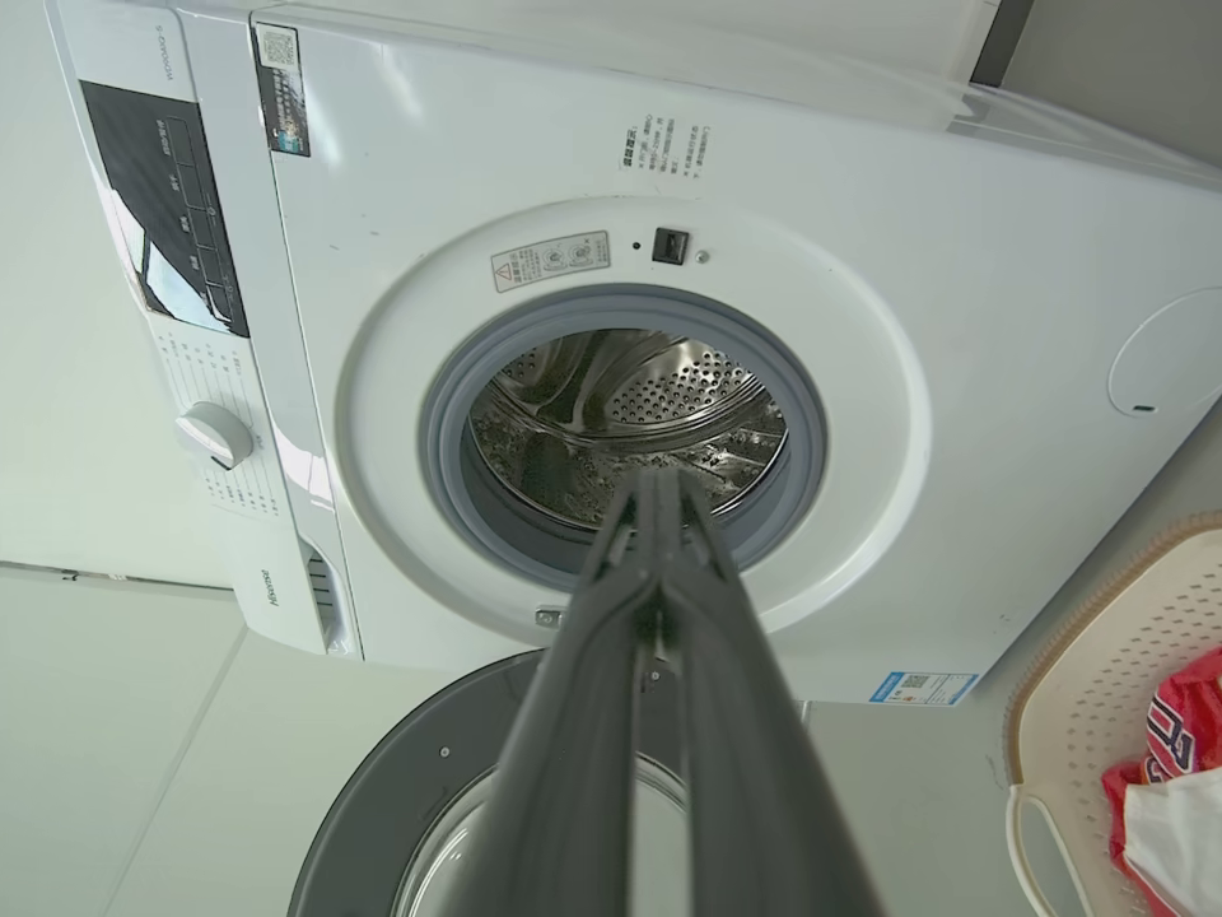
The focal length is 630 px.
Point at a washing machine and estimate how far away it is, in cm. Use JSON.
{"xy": [544, 250], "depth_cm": 42.3}
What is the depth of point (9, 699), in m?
1.114
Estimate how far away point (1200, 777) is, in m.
0.416
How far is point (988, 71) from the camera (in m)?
0.856
